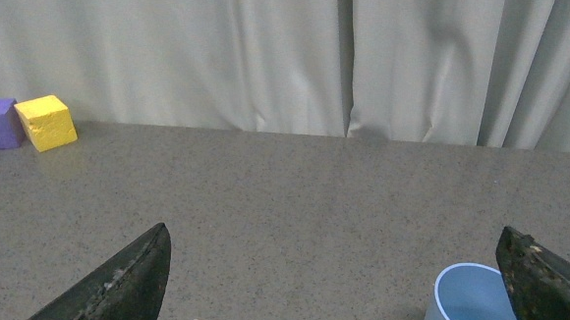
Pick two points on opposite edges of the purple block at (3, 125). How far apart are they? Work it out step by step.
Real span ≈ 8.0 cm
Edges: (3, 98), (3, 148)
Span in pixels = 148 - 98 = 50 px
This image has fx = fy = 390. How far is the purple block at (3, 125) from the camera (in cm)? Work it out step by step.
Distance = focal length * real span / span in pixels = 390 * 8.0 / 50 = 62.4 cm
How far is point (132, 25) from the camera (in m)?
0.599
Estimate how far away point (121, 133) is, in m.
0.675
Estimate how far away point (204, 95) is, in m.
0.665
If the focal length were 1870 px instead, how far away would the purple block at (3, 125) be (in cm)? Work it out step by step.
Distance = focal length * real span / span in pixels = 1870 * 8.0 / 50 = 299.2 cm
